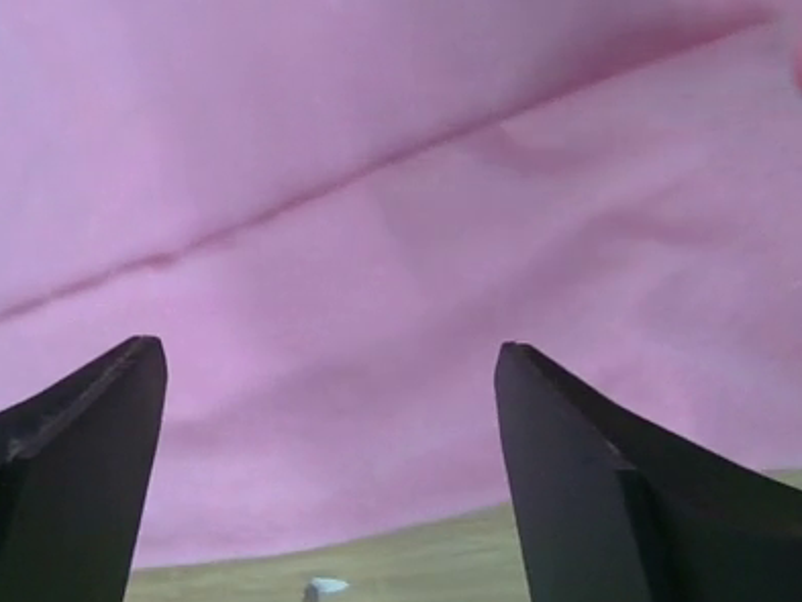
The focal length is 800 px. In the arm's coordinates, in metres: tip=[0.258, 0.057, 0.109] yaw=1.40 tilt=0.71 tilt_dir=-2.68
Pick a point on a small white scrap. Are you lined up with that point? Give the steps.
Small white scrap: pixel (325, 590)
Where the gripper would land if it went straight down: (476, 230)
Gap right in the picture ≈ -0.050 m
Gap up in the picture ≈ -0.150 m
Picture right, in the arm's axes = (cos(yaw), sin(yaw)) = (cos(1.40), sin(1.40)) = (0.170, 0.985)
Picture up, in the arm's axes = (-sin(yaw), cos(yaw)) = (-0.985, 0.170)
Move = gap right × picture right + gap up × picture up = -0.050 × (0.170, 0.985) + (-0.150) × (-0.985, 0.170) = (0.139, -0.075) m
New position = tip + move = (0.258, 0.057) + (0.139, -0.075) = (0.397, -0.018) m
Distance to move = √(0.139² + (-0.075)²) = 0.158 m
Lined up (within 0.02 m)? 0.158 ≥ 0.02, so no
